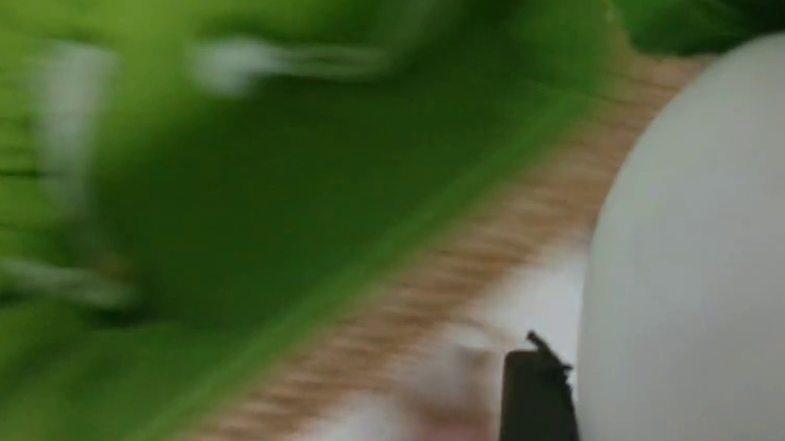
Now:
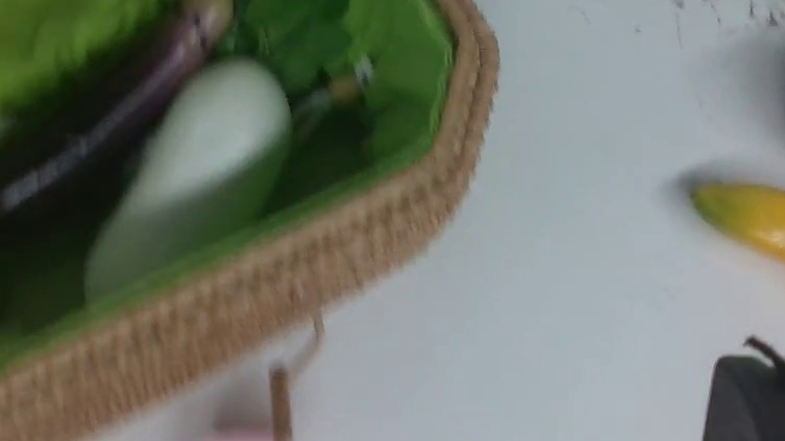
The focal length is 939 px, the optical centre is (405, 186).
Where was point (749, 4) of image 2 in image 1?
out of view
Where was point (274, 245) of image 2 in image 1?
[416, 263]
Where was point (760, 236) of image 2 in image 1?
out of view
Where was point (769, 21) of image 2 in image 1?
out of view
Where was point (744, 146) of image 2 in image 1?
out of view
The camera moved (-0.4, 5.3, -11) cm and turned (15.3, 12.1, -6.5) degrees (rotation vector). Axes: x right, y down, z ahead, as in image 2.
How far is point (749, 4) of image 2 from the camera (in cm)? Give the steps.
Match in image 1: out of view, so can't triangulate
Depth by eye: about 50.1 cm
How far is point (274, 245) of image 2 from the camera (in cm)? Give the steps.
Match in image 1: (416, 263)
Lens distortion: small
Corrected for the turn = (416, 263) rotated by (-15.3, -12.1, 6.5) degrees = (184, 522)
Disparity in y = 522 - 245 = 277 px
Pixels from centre = 522 - 186 = 336 px
Depth = (focal length * move down - pixels from centre * move ahead) / disparity = (939 * 5.3 - 336 * (-11)) / 277 = (4976.7 - (-3696)) / 277 = 8672.7 / 277 = 31.3 cm
